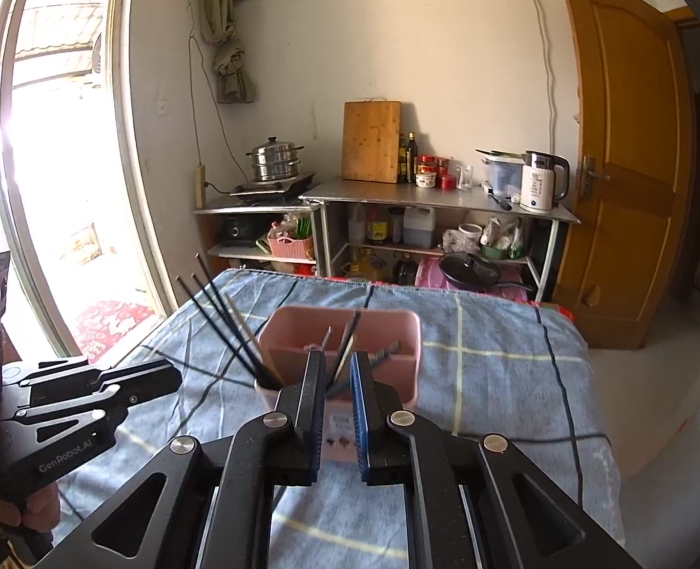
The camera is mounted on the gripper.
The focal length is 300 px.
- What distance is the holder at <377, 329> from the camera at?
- 30.4 centimeters
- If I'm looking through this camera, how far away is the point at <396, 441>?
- 7.3 centimeters
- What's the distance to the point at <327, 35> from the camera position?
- 122.5 centimeters
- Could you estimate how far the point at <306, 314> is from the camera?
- 31.1 centimeters
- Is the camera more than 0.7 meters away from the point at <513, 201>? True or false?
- true
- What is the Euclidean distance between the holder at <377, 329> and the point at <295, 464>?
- 24.4 centimeters
